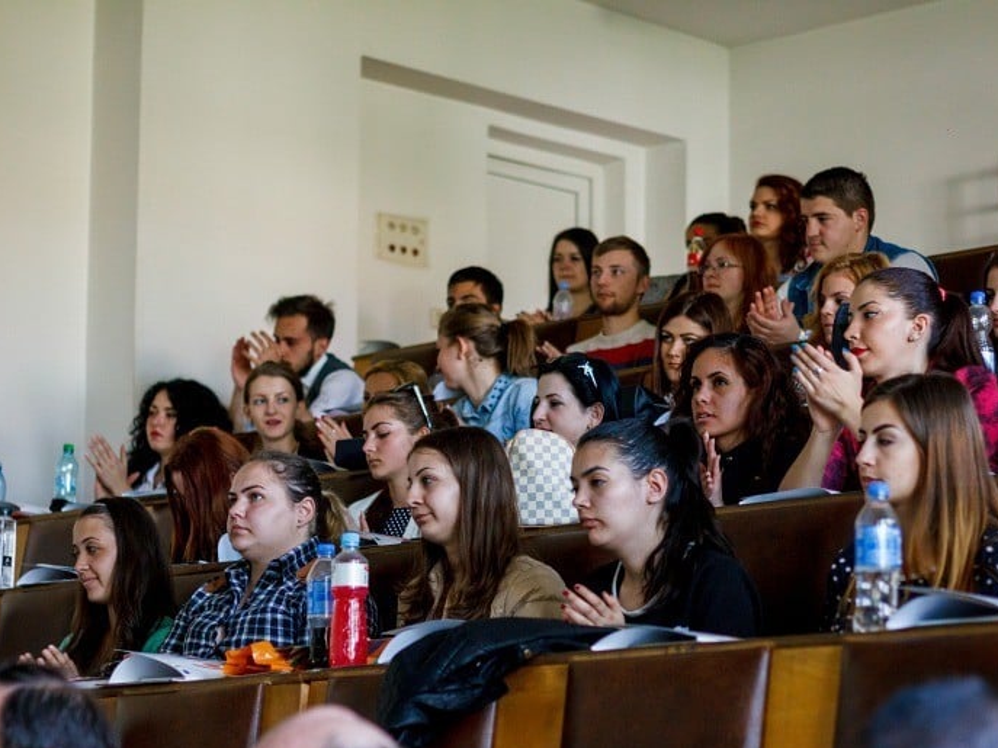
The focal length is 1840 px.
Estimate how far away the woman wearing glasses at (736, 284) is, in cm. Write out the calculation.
Opposite edges: (733, 233), (740, 330)
Physical span ≈ 28.1 cm
Span in the image = √((740 − 733)² + (330 − 233)²) = 97 px
Distance = focal length × physical span ÷ span in the image = 1840 × 28.1 ÷ 97 = 533.0 cm
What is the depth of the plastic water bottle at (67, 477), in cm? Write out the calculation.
Opposite edges: (68, 442), (64, 503)
Physical span ≈ 20.0 cm
Span in the image = √((68 − 64)² + (503 − 442)²) = 61 px
Distance = focal length × physical span ÷ span in the image = 1840 × 20.0 ÷ 61 = 603.3 cm
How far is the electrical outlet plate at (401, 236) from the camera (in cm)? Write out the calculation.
Opposite edges: (402, 215), (402, 265)
Physical span ≈ 19.3 cm
Span in the image = 265 − 215 = 50 px
Distance = focal length × physical span ÷ span in the image = 1840 × 19.3 ÷ 50 = 710.2 cm
